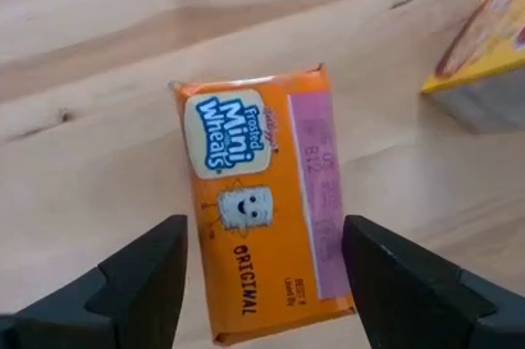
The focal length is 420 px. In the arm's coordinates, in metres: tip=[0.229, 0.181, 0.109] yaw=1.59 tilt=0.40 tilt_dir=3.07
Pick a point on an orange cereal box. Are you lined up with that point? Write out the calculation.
Orange cereal box: at (258, 122)
Where the gripper would land: (271, 235)
Gap right in the picture ~ -0.004 m
Gap up in the picture ~ 0.029 m
Picture right, in the arm's axes = (cos(yaw), sin(yaw)) = (cos(1.59), sin(1.59)) = (-0.019, 1.000)
Picture up, in the arm's axes = (-sin(yaw), cos(yaw)) = (-1.000, -0.019)
Move = gap right * picture right + gap up * picture up = -0.004 * (-0.019, 1.000) + 0.029 * (-1.000, -0.019) = (-0.029, -0.005) m
New position = tip + move = (0.229, 0.181) + (-0.029, -0.005) = (0.200, 0.176) m
Length of the move = sqrt((-0.029)**2 + (-0.005)**2) = 0.029 m
Lined up (within 0.02 m)? 0.029 >= 0.02, so no
